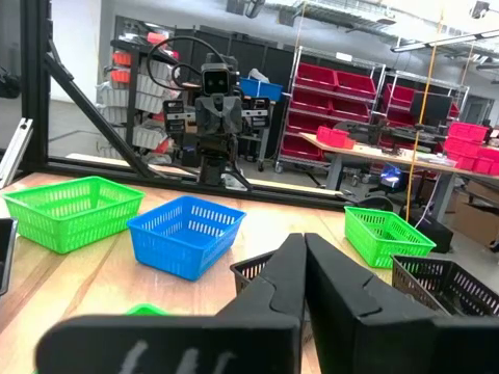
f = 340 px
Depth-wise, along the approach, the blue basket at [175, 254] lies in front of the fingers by 10.2 inches.
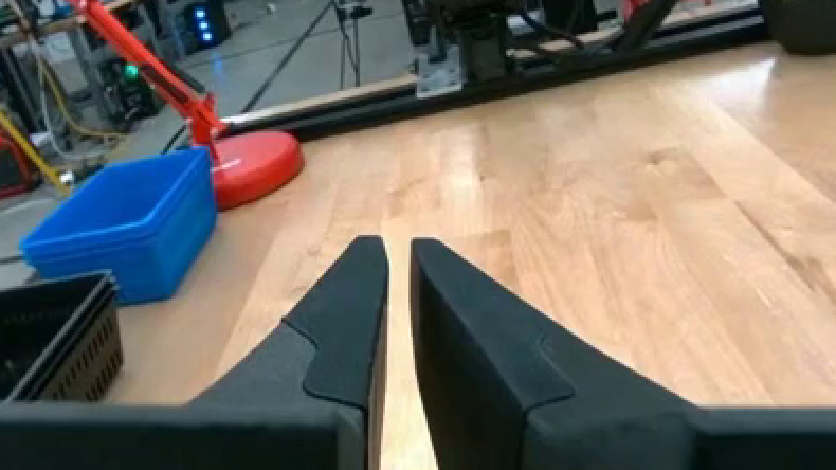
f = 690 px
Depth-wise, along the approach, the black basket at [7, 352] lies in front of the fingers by 11.6 inches.
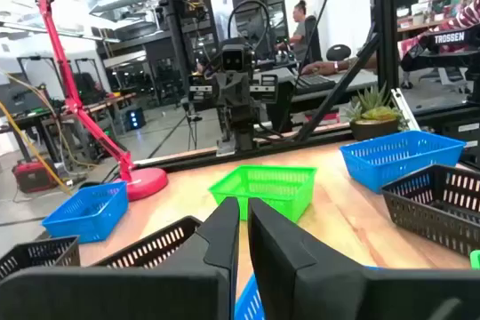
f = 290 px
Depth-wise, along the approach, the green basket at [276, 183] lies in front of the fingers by 14.8 inches.
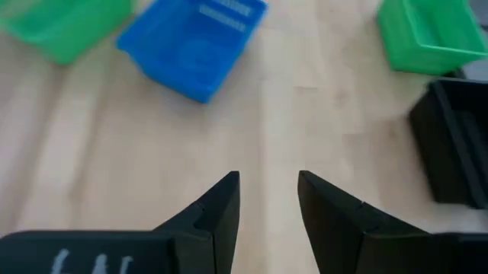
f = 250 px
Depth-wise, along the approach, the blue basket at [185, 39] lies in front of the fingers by 10.2 inches.
